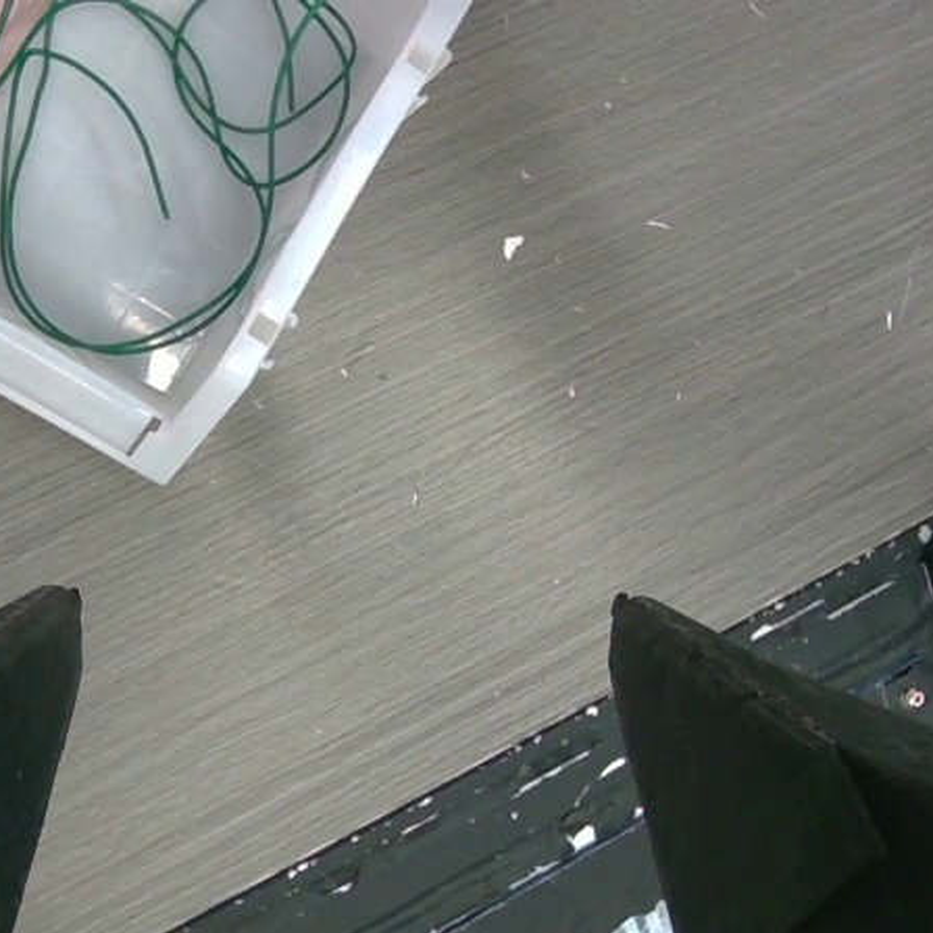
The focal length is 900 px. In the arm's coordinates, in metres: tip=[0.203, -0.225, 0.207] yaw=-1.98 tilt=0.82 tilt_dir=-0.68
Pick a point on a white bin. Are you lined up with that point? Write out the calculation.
White bin: pixel (121, 265)
Where the gripper would land if lowered vertically: (208, 508)
Offset right in the picture ≈ -0.030 m
Offset up in the picture ≈ 0.086 m
Picture right, in the arm's axes = (cos(yaw), sin(yaw)) = (cos(-1.98), sin(-1.98)) = (-0.398, -0.917)
Picture up, in the arm's axes = (-sin(yaw), cos(yaw)) = (0.917, -0.398)
Move = offset right × picture right + offset up × picture up = -0.030 × (-0.398, -0.917) + 0.086 × (0.917, -0.398) = (0.091, -0.007) m
Goal = tip + move = (0.203, -0.225) + (0.091, -0.007) = (0.294, -0.232) m
Length of the move = √(0.091² + (-0.007)²) = 0.091 m
Lined up (within 0.02 m)? 0.091 ≥ 0.02, so no
